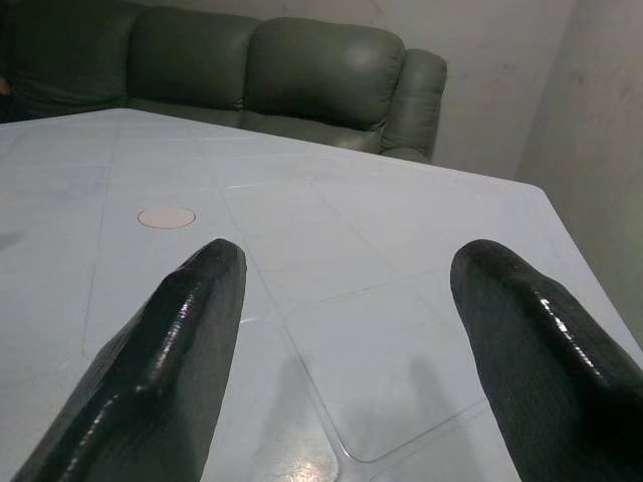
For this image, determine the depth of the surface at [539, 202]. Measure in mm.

505

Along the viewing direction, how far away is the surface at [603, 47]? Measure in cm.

98.2

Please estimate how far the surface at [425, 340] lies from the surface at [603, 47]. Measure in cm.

110.0

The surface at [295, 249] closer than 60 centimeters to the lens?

Yes.

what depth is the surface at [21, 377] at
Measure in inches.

7.0

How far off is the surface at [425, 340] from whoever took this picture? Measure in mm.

233

